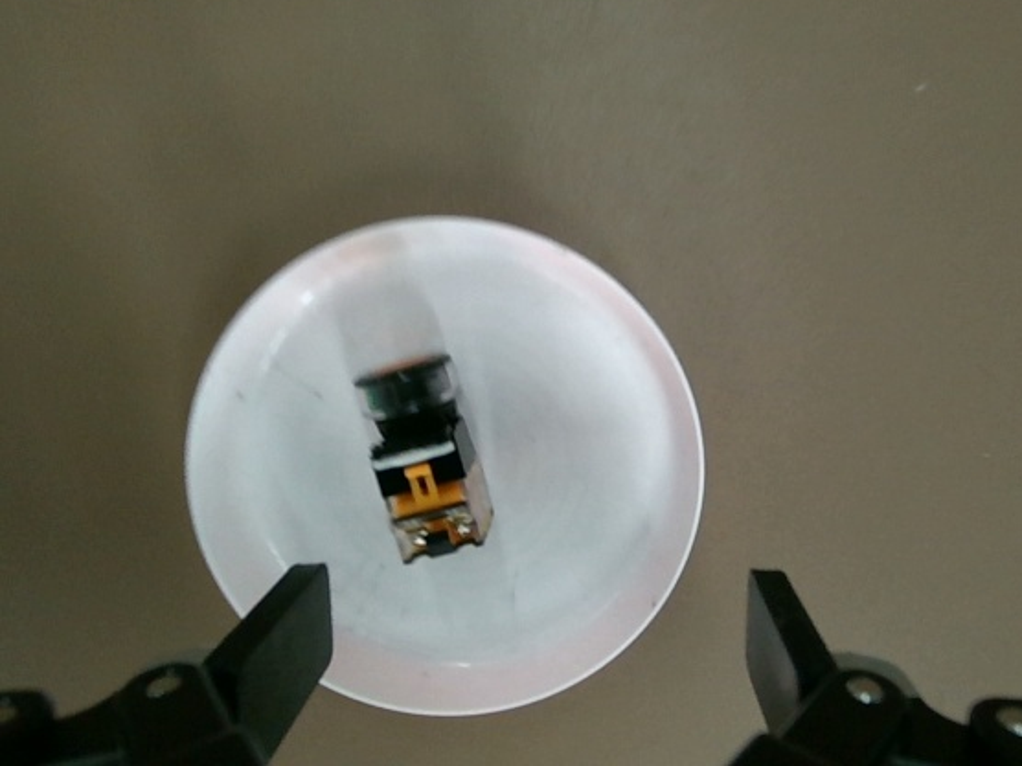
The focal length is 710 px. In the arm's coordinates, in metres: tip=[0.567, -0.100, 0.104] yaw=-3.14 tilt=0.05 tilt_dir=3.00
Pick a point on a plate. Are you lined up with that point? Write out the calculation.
Plate: at (609, 416)
Where the gripper would land: (546, 448)
Gap right in the image ≈ 0.024 m
Gap up in the image ≈ 0.013 m
Image right, in the arm's axes = (cos(yaw), sin(yaw)) = (cos(-3.14), sin(-3.14)) = (-1.000, -0.002)
Image up, in the arm's axes = (-sin(yaw), cos(yaw)) = (0.002, -1.000)
Move = gap right × image right + gap up × image up = 0.024 × (-1.000, -0.002) + 0.013 × (0.002, -1.000) = (-0.024, -0.013) m
Target = tip + move = (0.567, -0.100) + (-0.024, -0.013) = (0.543, -0.113) m
Distance to move = √((-0.024)² + (-0.013)²) = 0.027 m
Lined up (within 0.02 m)? 0.027 ≥ 0.02, so no
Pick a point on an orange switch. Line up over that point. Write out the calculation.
Orange switch: at (421, 461)
Where the gripper would land: (546, 448)
Gap right in the image ≈ -0.042 m
Gap up in the image ≈ 0.006 m
Image right, in the arm's axes = (cos(yaw), sin(yaw)) = (cos(-3.14), sin(-3.14)) = (-1.000, -0.002)
Image up, in the arm's axes = (-sin(yaw), cos(yaw)) = (0.002, -1.000)
Move = gap right × image right + gap up × image up = -0.042 × (-1.000, -0.002) + 0.006 × (0.002, -1.000) = (0.042, -0.006) m
Target = tip + move = (0.567, -0.100) + (0.042, -0.006) = (0.609, -0.106) m
Distance to move = √(0.042² + (-0.006)²) = 0.042 m
Lined up already (within 0.02 m)? 0.042 ≥ 0.02, so no
